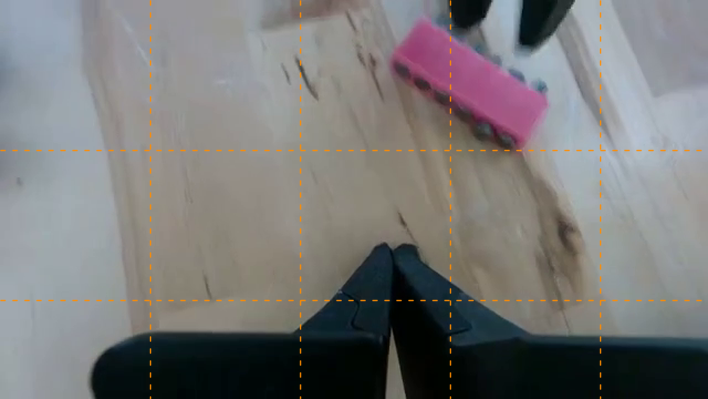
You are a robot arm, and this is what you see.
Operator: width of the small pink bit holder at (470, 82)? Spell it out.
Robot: Two centimetres
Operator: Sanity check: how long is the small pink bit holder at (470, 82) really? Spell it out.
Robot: Five centimetres
